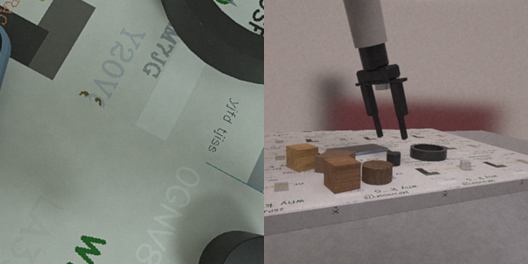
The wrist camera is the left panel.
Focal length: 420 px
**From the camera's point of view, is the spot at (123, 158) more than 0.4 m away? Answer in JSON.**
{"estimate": false}

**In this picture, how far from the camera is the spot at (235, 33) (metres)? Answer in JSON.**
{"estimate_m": 0.150}

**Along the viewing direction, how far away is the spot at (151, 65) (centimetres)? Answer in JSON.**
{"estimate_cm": 17.0}

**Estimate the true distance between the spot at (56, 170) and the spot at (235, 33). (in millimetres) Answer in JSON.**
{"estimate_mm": 84}

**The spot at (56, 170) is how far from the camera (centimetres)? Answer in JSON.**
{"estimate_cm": 16.0}

